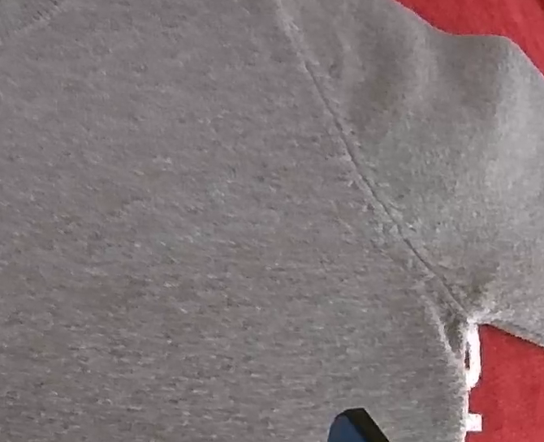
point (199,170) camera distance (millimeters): 200
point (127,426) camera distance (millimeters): 164
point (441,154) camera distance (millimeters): 225
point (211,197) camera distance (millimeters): 197
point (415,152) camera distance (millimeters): 222
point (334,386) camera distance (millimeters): 185
